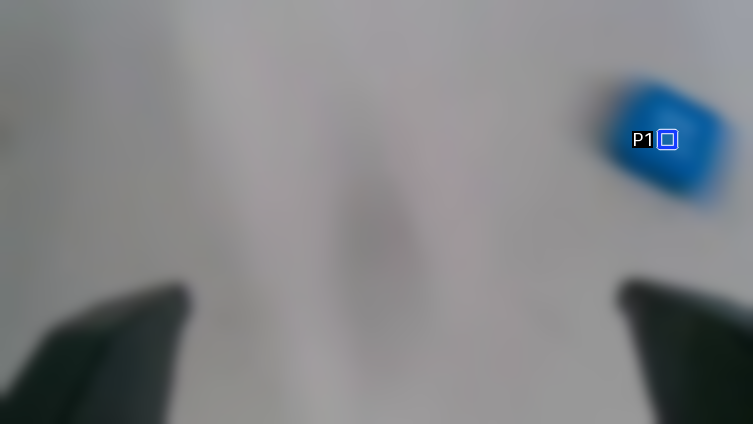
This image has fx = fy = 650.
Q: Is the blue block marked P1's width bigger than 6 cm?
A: no
